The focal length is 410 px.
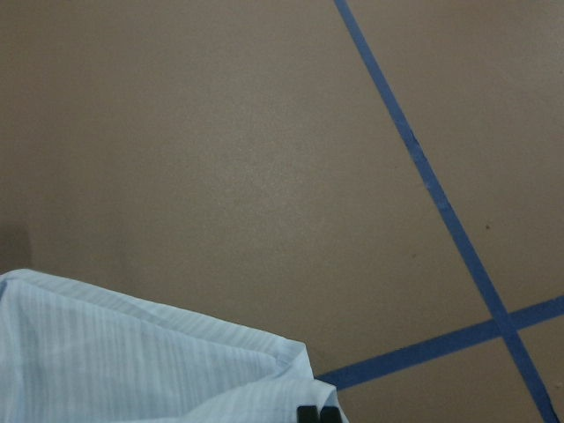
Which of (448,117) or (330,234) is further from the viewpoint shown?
(448,117)

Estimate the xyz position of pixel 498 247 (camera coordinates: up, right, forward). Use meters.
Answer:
(-0.023, 0.134, 0.254)

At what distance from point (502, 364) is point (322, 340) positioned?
9.9 cm

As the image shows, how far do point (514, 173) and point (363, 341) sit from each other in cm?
16.3

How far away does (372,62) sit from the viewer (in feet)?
1.04

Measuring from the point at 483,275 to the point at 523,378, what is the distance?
0.191ft

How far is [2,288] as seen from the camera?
216 millimetres

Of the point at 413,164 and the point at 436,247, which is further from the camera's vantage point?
the point at 413,164

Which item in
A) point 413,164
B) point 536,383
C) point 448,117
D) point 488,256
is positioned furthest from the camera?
point 448,117

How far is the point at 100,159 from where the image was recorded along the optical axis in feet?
0.85

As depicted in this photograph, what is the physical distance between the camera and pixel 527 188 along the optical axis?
0.906 ft

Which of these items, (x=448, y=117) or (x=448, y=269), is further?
(x=448, y=117)

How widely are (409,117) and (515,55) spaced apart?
12.4cm

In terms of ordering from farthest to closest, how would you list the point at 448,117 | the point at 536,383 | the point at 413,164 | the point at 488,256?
1. the point at 448,117
2. the point at 413,164
3. the point at 488,256
4. the point at 536,383

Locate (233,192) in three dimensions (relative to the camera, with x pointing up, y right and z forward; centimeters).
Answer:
(1.1, -3.1, 25.6)

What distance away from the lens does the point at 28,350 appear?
0.669 ft

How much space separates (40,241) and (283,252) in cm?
13.9

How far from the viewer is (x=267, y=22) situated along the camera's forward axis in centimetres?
32.8

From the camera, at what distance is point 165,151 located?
0.27m

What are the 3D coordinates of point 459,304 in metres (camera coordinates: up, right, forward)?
(-0.054, 0.102, 0.235)

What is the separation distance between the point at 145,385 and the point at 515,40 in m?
0.38

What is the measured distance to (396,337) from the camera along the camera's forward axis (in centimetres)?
22.3

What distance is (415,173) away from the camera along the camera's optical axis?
274mm
